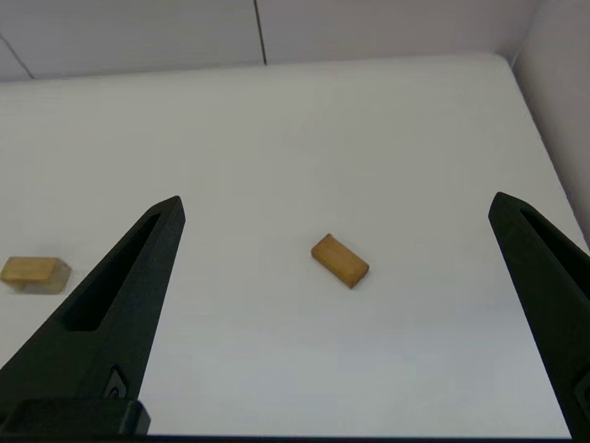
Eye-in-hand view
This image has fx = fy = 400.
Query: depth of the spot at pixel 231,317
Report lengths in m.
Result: 0.415
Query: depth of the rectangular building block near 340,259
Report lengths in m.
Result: 0.440
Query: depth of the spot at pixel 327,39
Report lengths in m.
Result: 0.605
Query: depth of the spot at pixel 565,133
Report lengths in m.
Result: 0.537
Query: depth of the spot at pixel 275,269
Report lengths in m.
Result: 0.450
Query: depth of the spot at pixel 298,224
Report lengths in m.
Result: 0.487
